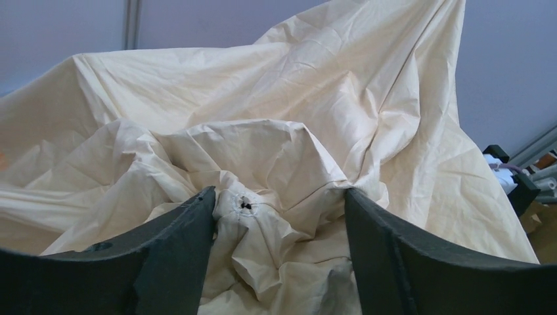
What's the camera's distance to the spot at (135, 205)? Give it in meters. 0.140
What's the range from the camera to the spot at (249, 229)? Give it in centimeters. 13.0
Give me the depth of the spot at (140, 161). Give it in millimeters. 141
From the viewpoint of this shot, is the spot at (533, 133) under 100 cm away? Yes
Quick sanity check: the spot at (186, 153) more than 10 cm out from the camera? Yes
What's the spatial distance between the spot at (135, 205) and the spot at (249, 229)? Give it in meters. 0.059
